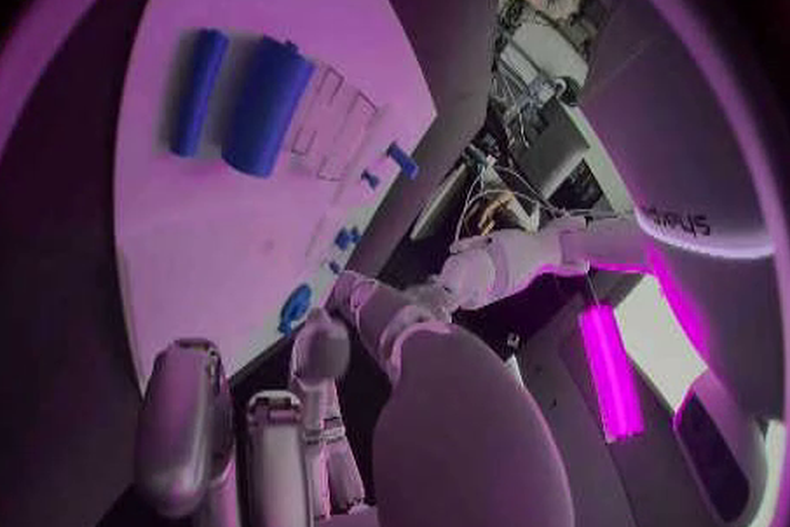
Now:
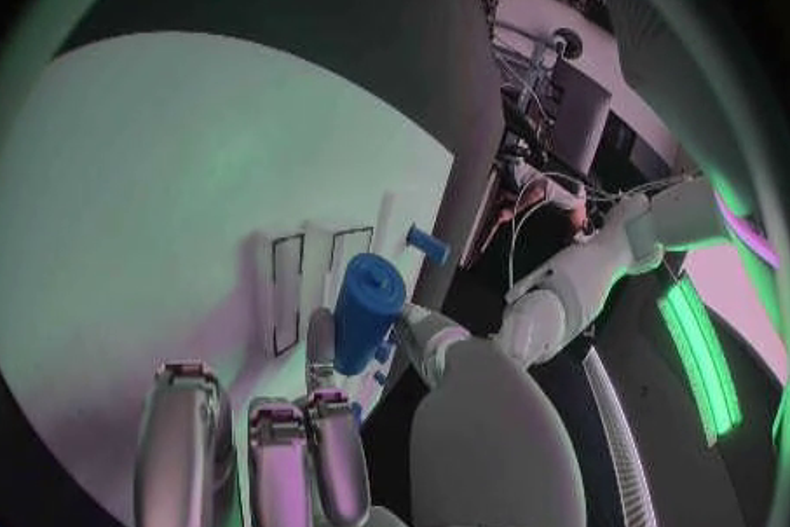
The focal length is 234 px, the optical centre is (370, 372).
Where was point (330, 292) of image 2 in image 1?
[338, 135]
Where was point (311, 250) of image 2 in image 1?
[342, 93]
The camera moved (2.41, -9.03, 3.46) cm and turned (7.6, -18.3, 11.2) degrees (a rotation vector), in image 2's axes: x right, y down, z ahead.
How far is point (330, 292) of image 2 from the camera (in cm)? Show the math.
Match in image 1: (338, 135)
Lens distortion: too large to triangulate
Depth ≈ 14.2 cm
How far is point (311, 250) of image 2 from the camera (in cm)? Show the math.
Match in image 1: (342, 93)
Lens distortion: too large to triangulate
Depth ≈ 11.2 cm
